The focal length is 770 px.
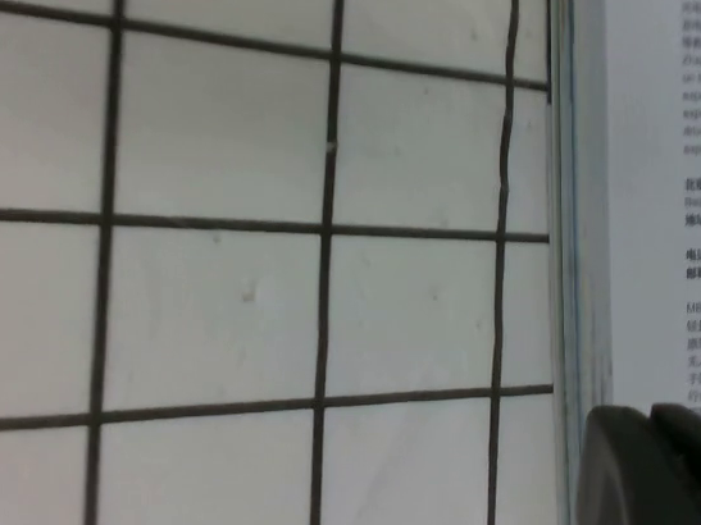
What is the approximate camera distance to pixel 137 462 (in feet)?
0.61

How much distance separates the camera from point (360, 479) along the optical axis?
8.45 inches

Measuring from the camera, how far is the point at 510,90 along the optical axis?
236 mm

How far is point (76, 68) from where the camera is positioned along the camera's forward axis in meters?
0.18

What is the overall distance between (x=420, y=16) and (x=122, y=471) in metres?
0.14

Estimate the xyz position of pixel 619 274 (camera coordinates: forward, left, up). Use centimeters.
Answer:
(23.8, -8.2, -0.4)

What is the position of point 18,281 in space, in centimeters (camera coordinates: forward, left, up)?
(17.6, 7.5, -0.4)

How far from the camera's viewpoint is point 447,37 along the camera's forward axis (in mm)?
219

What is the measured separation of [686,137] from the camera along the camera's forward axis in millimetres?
252

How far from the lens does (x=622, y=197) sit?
0.787 feet

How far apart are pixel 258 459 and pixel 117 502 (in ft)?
0.12

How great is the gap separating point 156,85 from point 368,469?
0.12 meters

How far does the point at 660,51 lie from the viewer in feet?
0.81

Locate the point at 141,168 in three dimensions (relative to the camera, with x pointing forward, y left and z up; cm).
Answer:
(18.7, 5.1, 2.3)

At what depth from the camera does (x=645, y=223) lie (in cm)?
24.4

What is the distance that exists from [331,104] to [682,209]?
0.397 feet

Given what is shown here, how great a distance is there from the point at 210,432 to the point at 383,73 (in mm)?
108

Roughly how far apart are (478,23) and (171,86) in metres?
0.09
